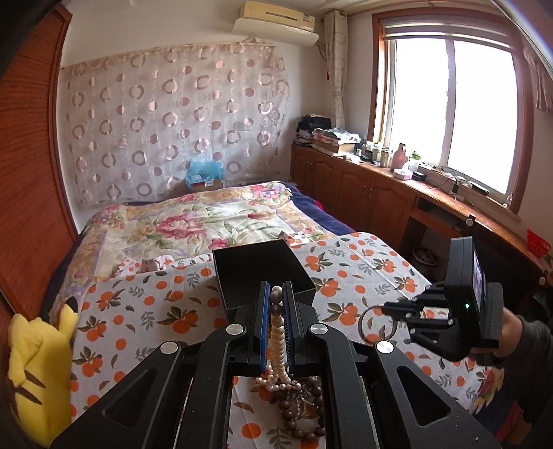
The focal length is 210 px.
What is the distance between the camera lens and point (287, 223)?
3.690 ft

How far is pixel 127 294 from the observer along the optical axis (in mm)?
300

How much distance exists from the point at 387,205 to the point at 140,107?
218.5cm

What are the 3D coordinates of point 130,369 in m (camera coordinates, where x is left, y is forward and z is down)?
(0.195, 0.192, 0.181)

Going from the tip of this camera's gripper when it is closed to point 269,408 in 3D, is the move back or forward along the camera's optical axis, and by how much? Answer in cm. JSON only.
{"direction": "forward", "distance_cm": 5.4}

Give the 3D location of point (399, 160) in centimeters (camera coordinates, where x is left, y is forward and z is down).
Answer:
(-94.4, 136.2, -56.9)

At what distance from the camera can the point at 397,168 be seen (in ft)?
4.530

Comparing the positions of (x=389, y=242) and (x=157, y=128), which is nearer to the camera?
(x=389, y=242)

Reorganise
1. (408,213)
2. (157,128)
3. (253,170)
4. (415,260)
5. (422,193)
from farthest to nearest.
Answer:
(253,170) → (157,128) → (415,260) → (408,213) → (422,193)

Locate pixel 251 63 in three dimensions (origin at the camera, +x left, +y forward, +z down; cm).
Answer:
(23.9, 155.4, -166.9)

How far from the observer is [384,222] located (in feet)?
4.569

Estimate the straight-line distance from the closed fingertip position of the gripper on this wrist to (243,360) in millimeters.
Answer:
66

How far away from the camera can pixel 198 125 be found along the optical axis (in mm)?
1715

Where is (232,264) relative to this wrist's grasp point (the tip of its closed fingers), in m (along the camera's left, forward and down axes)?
(0.074, 0.222, 0.014)

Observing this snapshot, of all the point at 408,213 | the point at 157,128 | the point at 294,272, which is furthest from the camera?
the point at 157,128

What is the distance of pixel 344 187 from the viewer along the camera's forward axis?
1688 millimetres

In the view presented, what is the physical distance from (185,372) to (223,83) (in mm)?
2161

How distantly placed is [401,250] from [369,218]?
0.344 meters

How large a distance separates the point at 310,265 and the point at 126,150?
1.968 meters

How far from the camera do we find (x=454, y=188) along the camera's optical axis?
108.9cm

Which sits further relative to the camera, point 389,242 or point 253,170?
point 253,170

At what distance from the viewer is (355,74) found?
1.597 m

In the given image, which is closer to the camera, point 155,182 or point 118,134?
point 118,134

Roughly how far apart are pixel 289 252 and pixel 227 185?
189.4 cm

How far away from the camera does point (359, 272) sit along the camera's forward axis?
1.296 ft

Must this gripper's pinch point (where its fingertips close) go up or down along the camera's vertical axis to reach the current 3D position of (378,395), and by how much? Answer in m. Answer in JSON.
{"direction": "down", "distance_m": 0.019}

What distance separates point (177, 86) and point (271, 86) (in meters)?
0.925
